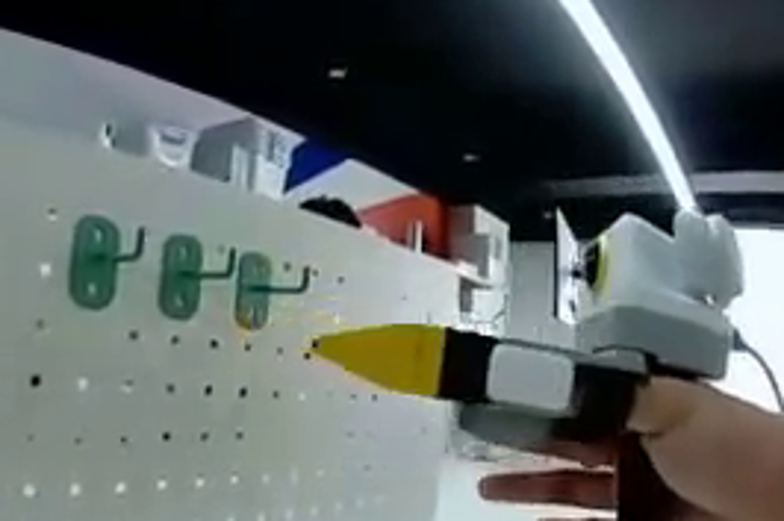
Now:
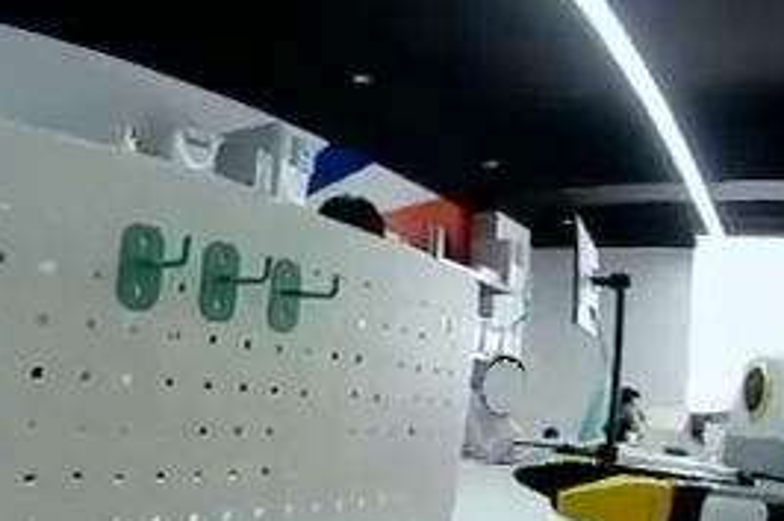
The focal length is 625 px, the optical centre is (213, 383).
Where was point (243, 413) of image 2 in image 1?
[212, 416]
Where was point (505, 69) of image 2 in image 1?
[483, 62]
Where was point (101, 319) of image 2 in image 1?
[55, 320]
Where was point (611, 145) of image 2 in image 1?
[591, 138]
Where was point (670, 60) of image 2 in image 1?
[651, 51]
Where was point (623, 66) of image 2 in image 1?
[602, 57]
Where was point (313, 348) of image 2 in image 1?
[284, 347]
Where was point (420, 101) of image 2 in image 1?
[397, 96]
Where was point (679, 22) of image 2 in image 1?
[659, 14]
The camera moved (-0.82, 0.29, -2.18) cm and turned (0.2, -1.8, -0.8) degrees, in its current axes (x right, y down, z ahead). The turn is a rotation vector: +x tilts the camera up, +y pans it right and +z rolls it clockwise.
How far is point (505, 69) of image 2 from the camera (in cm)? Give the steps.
In image 1: (483, 62)
Lens distortion: too large to triangulate
Depth by eye ≈ 285.6 cm
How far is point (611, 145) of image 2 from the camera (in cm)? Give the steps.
In image 1: (591, 138)
Lens distortion: too large to triangulate
Depth by eye ≈ 345.9 cm
